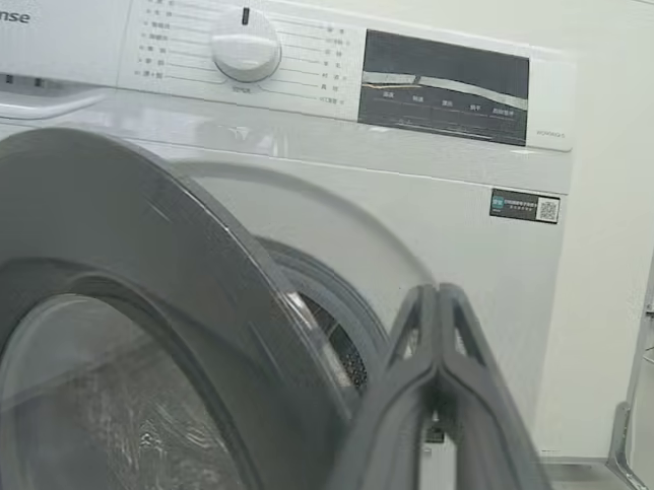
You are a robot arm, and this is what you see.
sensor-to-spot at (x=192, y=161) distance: 40.4 cm.
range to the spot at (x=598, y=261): 107.3 cm.
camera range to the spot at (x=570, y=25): 97.8 cm.
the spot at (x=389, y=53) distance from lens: 39.9 cm.
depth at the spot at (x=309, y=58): 39.8 cm.
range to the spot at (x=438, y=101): 39.9 cm.
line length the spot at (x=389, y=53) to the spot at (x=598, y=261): 90.7 cm.
